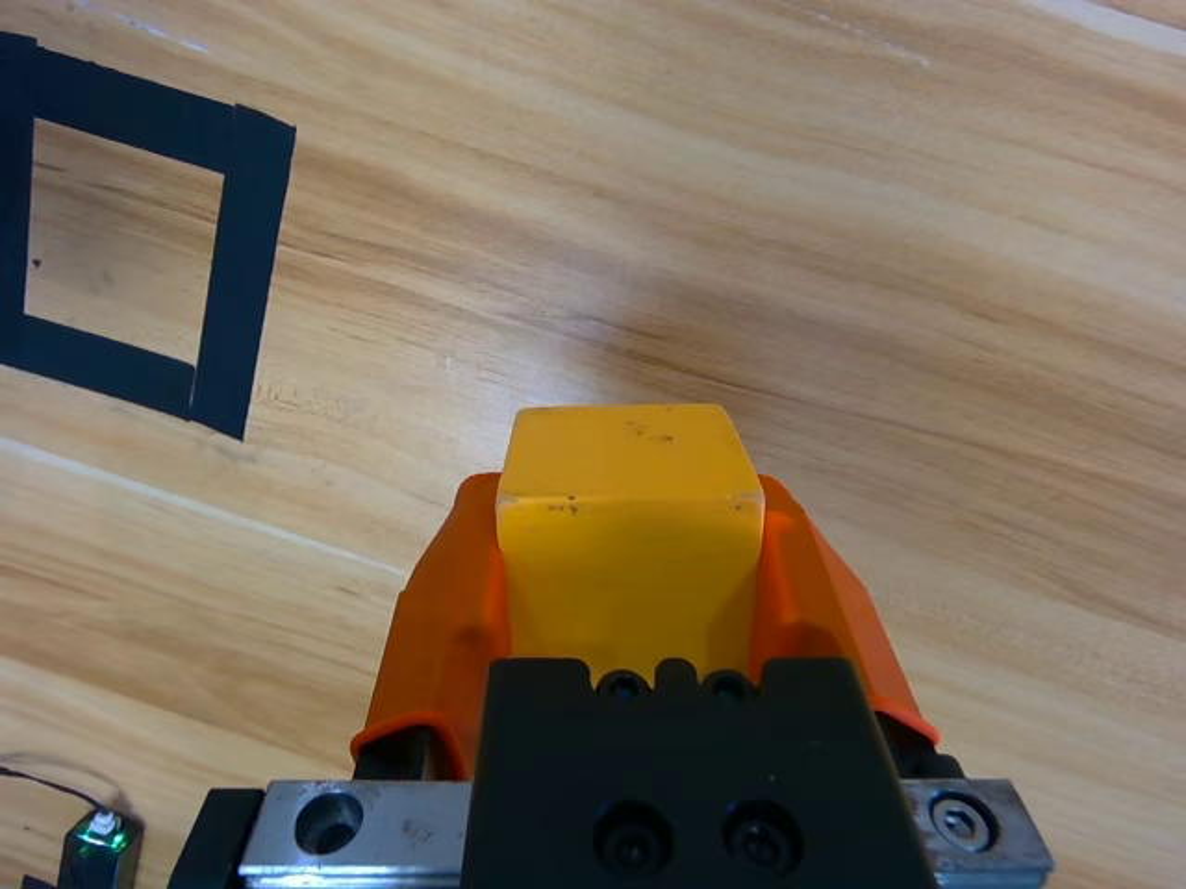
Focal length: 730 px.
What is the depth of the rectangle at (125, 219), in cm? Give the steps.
Actual span ≈ 10.2 cm
Endpoints: (95, 392), (149, 82)
Apparent span = √((149 - 95)² + (392 - 82)²) = 315 px
Distance from the camera = focal length × actual span / apparent span = 730 × 10.2 / 315 = 23.6 cm
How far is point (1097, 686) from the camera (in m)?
0.24
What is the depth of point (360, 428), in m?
0.24
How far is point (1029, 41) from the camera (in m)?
0.19
